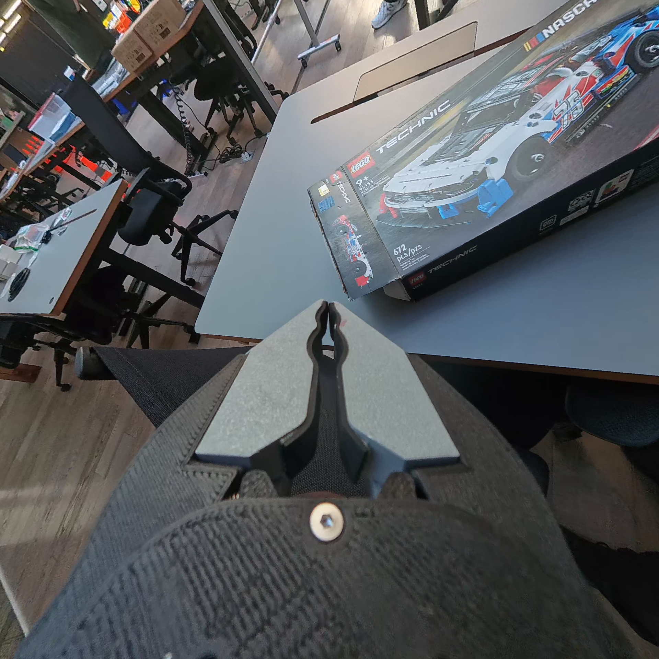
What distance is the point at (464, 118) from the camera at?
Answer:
38.0 centimetres
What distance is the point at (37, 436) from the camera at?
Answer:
255.2 centimetres
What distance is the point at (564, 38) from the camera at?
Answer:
34.7 centimetres
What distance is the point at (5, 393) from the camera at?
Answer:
335.5 centimetres
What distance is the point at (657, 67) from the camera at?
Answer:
28.1 centimetres
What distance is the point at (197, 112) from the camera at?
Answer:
330.0 centimetres
